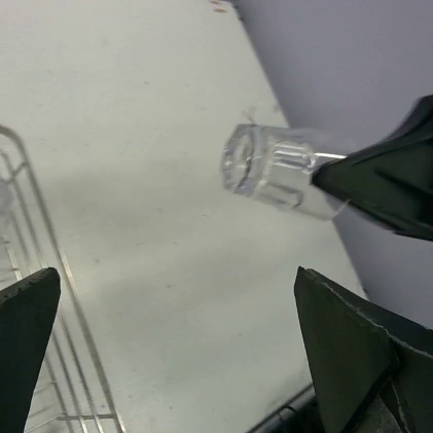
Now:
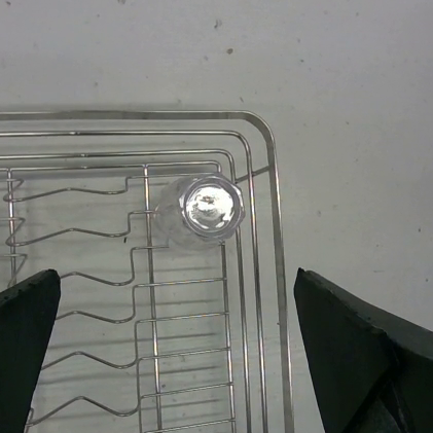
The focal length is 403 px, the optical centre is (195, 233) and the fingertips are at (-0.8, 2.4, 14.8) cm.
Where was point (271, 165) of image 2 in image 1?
[26, 161]
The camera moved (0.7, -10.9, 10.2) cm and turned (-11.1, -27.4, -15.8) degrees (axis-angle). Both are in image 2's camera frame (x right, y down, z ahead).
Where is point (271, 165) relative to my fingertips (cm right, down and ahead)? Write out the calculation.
In image 1: (26, 161)
Lens distortion: small
Corrected for the turn = (26, 161) rotated by (11.1, 27.4, 15.8) degrees = (259, 66)
Shift in y = 66 − 165 = -99 px
Pixels from centre = 66 − 233 = -167 px
Depth = (focal length × move down − pixels from centre × move ahead) ÷ shift = (403 × (-10.9) − (-167) × 10.2) ÷ (-99) = (-4392.7 − (-1703.4)) ÷ (-99) = -2689.3 ÷ (-99) = 27.2 cm
Right of the camera = (x − centre x) × depth ÷ focal length = (271 − 195) × 27.2 ÷ 403 = 5.1 cm
Down from the camera = (y − centre y) × depth ÷ focal length = (165 − 233) × 27.2 ÷ 403 = -4.6 cm
From the fingertips = (right, down, depth) − fingertips = (5.1, -4.6, 27.2) − (-0.8, 2.4, 14.8) = (5.9, -7.0, 12.4) cm
Would the fingertips close on that exact spot? no
